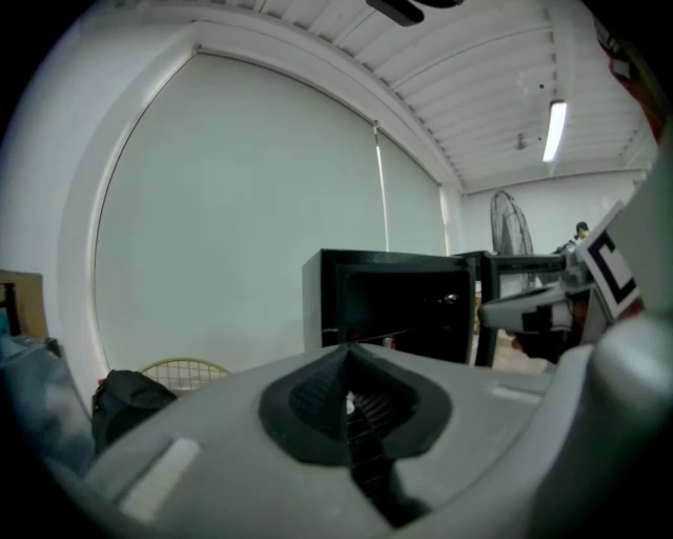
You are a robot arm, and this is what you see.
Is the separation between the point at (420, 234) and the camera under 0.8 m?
no

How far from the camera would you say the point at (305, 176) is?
0.86 m

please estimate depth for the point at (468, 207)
2.67 m

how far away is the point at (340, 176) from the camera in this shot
1.02 m

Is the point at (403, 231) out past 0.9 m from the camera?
yes

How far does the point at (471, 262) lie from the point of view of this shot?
0.33 m

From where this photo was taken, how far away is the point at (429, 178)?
2.14 m

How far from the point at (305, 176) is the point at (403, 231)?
1.04 m

